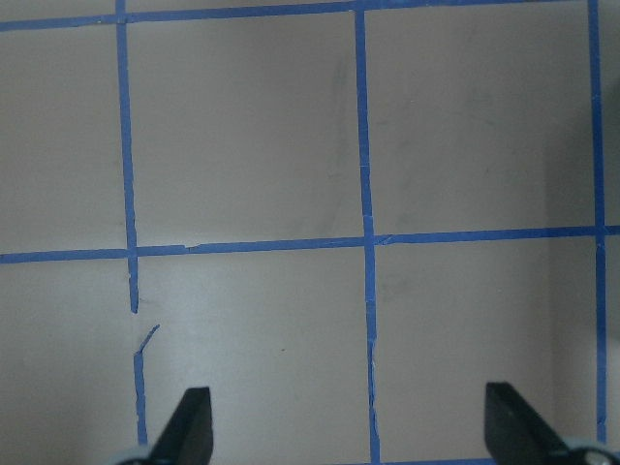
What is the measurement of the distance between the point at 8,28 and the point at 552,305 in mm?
635

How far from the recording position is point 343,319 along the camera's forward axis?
0.471 metres

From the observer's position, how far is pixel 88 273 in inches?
18.48

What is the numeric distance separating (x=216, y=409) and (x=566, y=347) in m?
0.376

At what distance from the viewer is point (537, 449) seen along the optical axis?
0.112 metres

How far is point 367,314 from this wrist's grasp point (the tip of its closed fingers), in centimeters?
31.5

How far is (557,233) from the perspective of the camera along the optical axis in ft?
1.526

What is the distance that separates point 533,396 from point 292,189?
13.25 inches

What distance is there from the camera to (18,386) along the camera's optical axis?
18.69 inches

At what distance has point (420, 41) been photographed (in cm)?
45.8

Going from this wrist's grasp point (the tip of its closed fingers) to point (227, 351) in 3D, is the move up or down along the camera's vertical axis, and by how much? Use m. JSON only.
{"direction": "down", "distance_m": 0.069}

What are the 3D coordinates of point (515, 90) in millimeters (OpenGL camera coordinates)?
(205, 143, -459)

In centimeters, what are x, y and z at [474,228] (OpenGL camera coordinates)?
(16.5, 0.1, -46.6)

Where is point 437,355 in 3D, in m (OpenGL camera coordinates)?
(0.128, -0.132, -0.472)

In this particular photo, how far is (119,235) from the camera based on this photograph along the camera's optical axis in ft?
1.534

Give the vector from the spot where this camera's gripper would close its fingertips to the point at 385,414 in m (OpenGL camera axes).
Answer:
(0.063, -0.136, -0.316)

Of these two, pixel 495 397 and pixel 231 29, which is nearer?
pixel 495 397

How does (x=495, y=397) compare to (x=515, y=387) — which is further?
(x=515, y=387)

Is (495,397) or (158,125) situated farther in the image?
(158,125)

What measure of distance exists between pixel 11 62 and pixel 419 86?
0.423 m

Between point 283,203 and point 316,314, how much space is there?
12.1 centimetres

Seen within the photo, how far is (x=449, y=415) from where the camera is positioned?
1.558 feet

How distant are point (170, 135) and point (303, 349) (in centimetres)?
26.3

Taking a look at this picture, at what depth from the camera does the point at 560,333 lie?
1.543ft

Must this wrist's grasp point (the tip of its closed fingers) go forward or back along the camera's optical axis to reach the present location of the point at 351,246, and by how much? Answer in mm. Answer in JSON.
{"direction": "forward", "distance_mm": 308}
